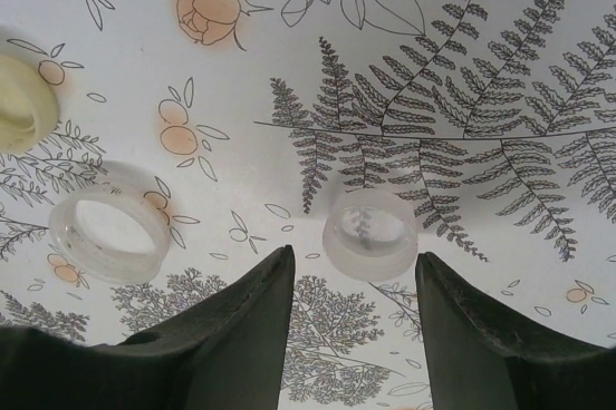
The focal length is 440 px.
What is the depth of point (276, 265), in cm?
12.2
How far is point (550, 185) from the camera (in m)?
0.143
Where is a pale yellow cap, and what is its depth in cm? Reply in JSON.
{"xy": [20, 104], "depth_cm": 14.3}
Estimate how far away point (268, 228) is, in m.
0.164
